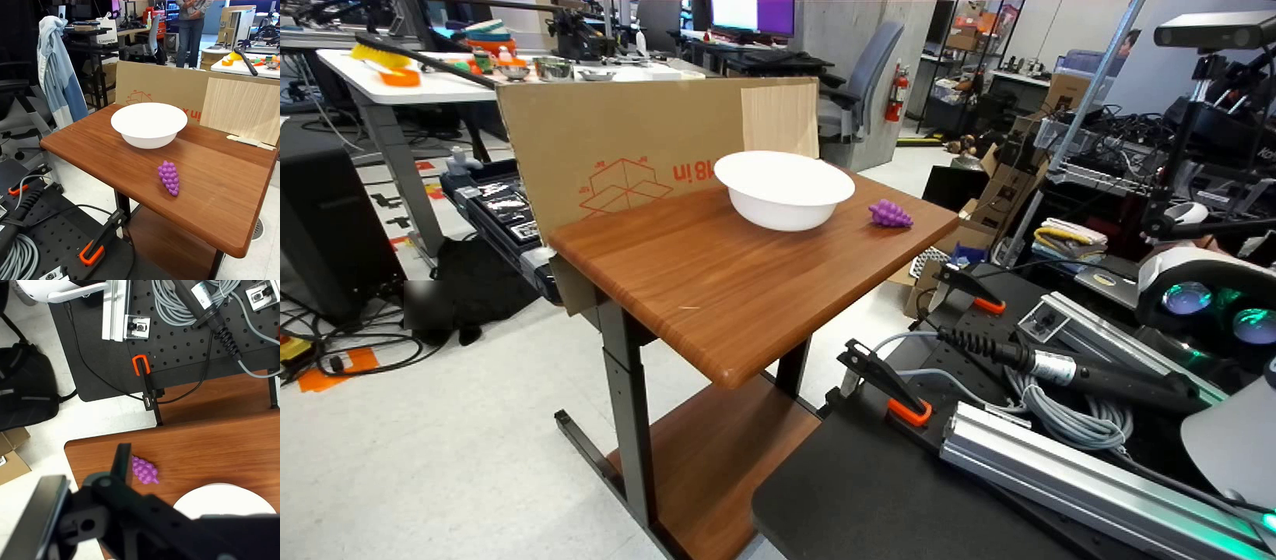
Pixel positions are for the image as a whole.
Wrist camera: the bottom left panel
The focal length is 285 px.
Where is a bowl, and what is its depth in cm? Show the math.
Position in the image: (223, 500)
Endpoints: (176, 502), (261, 497)
Apparent span = sqrt((261 - 176)^2 + (502 - 497)^2) = 85 px
True span ≈ 15.2 cm
Depth = focal length * true span / apparent span = 285 * 15.2 / 85 = 51.0 cm
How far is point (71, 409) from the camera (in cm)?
150.7
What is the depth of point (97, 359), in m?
0.579
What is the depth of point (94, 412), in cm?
148.7
